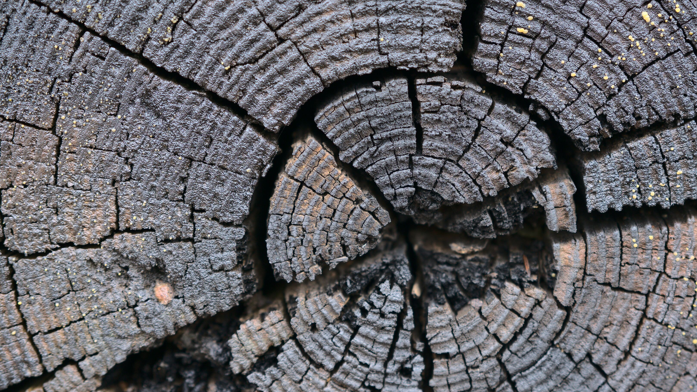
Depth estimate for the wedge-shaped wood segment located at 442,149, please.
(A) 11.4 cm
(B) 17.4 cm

B

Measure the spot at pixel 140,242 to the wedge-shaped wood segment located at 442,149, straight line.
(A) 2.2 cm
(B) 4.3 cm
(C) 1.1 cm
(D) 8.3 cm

D

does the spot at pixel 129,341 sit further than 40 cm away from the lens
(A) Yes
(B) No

B

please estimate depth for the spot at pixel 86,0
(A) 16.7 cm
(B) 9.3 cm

A

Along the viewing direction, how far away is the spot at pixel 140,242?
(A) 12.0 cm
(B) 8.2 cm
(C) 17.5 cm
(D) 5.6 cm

C

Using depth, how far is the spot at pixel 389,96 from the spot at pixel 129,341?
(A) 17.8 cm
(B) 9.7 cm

B

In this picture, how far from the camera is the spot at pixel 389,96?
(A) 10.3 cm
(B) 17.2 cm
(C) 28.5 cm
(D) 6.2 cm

B

